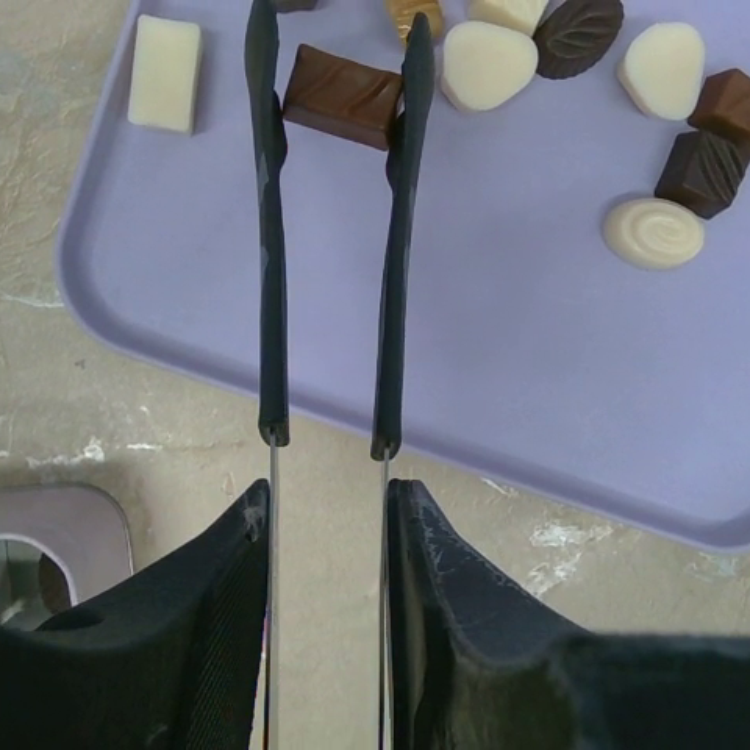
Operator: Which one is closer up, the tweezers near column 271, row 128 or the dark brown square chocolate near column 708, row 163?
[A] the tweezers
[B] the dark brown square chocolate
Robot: A
